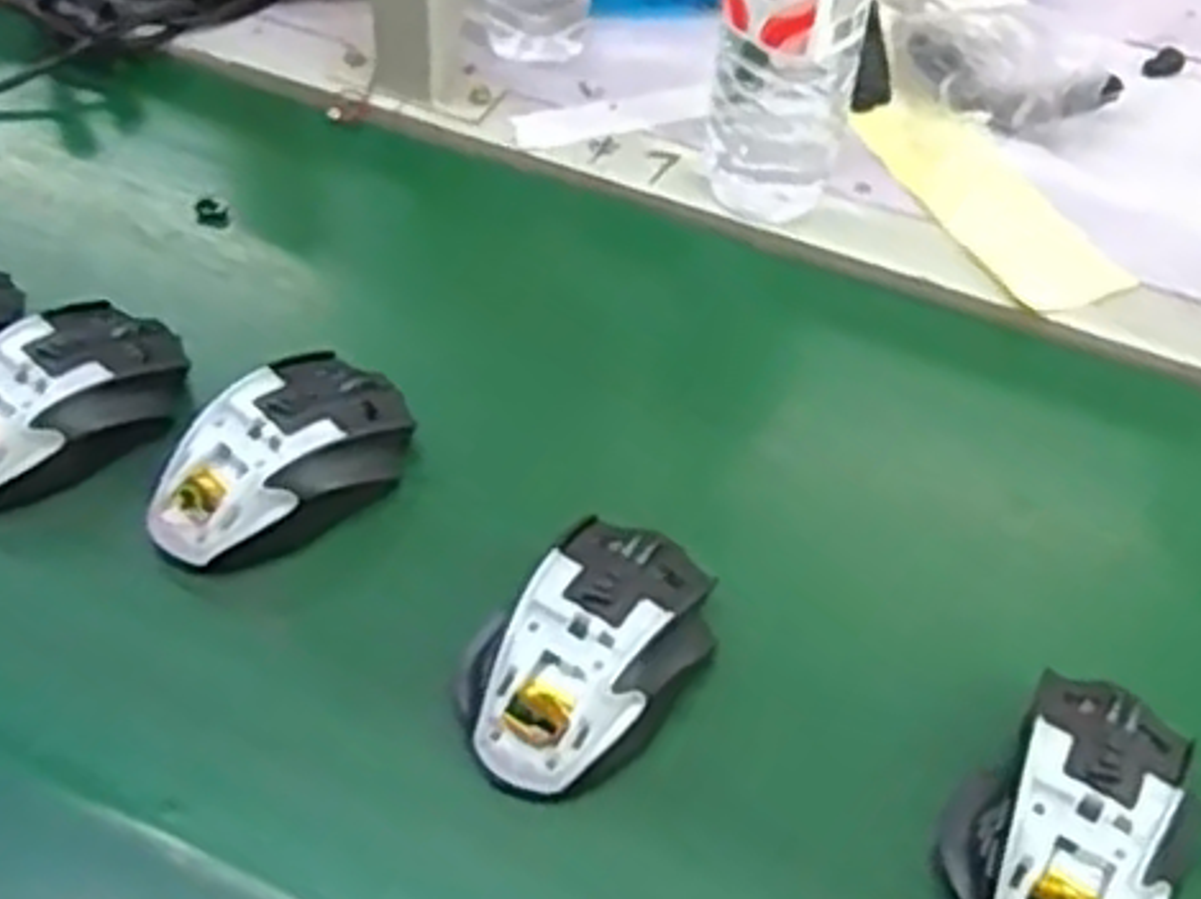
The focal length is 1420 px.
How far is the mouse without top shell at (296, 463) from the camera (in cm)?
60.4
